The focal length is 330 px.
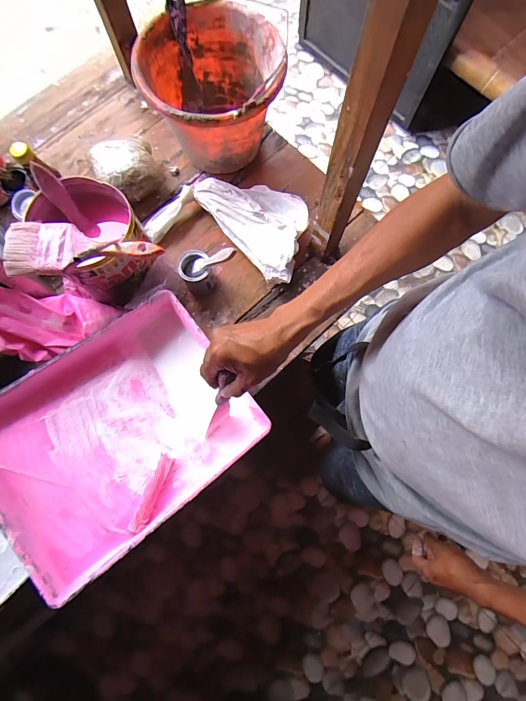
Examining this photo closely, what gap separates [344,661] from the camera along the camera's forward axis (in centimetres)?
111.9

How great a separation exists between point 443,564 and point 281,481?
80.3 cm

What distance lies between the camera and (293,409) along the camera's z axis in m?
0.837

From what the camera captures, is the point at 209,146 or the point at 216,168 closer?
the point at 209,146

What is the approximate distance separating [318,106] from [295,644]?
230.1 centimetres

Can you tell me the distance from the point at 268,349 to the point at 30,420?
0.381m

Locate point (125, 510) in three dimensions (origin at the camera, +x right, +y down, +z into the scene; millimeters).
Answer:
(-199, 231, 471)

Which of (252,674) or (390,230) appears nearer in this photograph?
(390,230)

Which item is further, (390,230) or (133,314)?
(133,314)

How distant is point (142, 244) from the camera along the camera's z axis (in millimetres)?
444

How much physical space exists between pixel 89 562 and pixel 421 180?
181.8 cm

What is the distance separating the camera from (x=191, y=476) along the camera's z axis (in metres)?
0.498

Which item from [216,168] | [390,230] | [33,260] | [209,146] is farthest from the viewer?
[216,168]

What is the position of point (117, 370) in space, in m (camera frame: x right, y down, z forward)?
(-0.232, 0.031, 0.519)

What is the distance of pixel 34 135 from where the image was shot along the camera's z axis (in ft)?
2.253

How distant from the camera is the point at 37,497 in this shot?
1.472ft

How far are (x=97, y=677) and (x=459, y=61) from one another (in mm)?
2595

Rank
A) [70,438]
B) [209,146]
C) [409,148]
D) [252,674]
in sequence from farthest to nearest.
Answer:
[409,148], [252,674], [209,146], [70,438]

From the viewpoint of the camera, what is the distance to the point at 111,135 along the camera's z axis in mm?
682

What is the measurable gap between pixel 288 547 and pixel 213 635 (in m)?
0.387

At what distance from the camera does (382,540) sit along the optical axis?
119.6 centimetres

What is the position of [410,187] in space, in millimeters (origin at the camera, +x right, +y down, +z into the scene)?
(685, -757, 1508)

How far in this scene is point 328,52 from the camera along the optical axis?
1.653 metres
